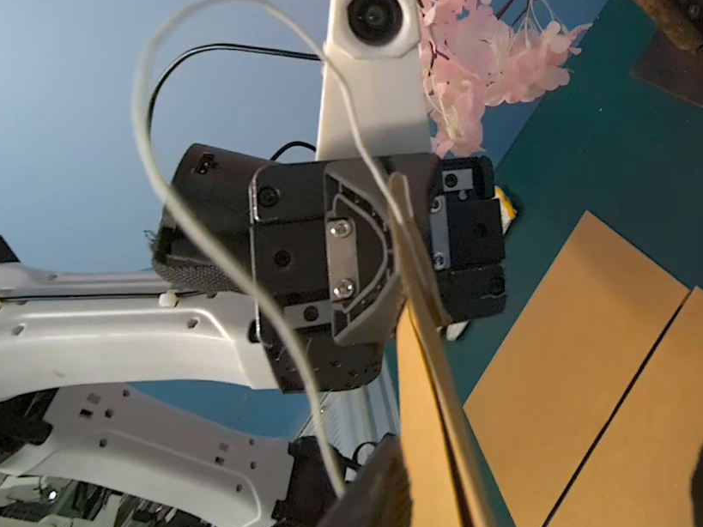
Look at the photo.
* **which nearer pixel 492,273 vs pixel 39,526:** Pixel 492,273.
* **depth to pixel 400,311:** 9 inches.
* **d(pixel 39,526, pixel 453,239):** 60 inches.
